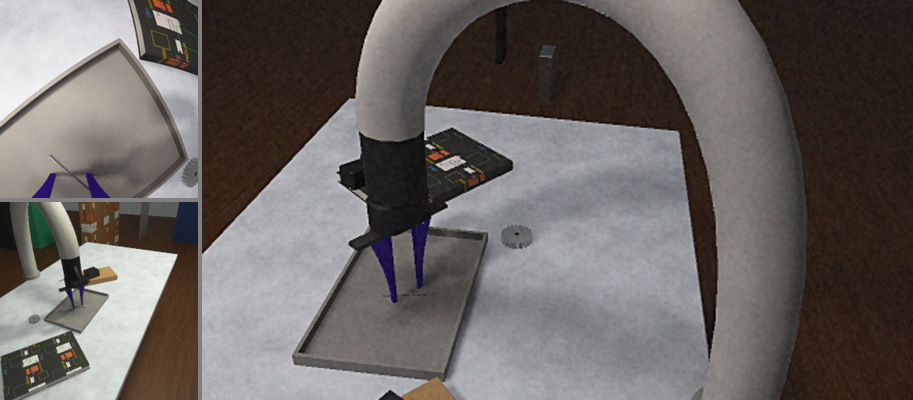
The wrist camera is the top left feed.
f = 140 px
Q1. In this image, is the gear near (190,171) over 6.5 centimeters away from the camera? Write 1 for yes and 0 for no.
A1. 1

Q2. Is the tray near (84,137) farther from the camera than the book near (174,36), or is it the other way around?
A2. The book.

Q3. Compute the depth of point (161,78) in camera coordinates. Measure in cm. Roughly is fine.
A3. The camera is 16 centimeters from point (161,78).

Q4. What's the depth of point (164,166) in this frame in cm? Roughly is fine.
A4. I'd say 14 centimeters.

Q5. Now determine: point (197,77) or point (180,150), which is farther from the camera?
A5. Point (197,77), it's more distant.

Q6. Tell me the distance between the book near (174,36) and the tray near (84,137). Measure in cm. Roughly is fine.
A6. Just about 17 centimeters.

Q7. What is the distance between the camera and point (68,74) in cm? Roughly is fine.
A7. The depth is 13 centimeters.

